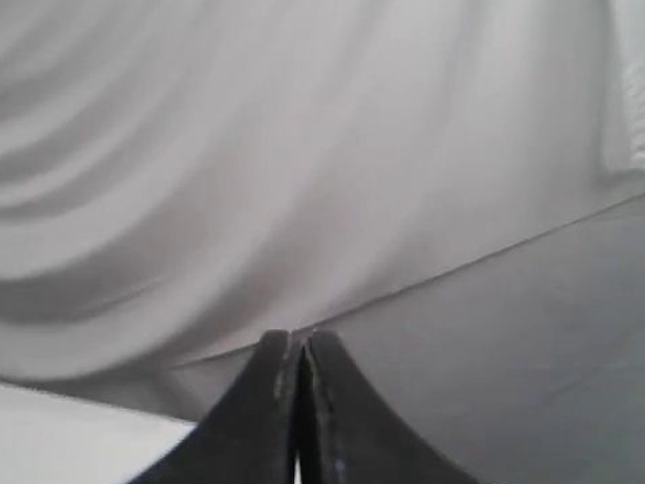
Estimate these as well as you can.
farther item, the spot at (x=174, y=309) vs the spot at (x=540, y=36)	the spot at (x=174, y=309)
the spot at (x=207, y=287) / the spot at (x=540, y=36) distance	21.8 inches
the spot at (x=393, y=437) or the spot at (x=74, y=121) in front	the spot at (x=393, y=437)
the spot at (x=207, y=287) depth	38.0 inches
the spot at (x=81, y=252) camera range	38.8 inches
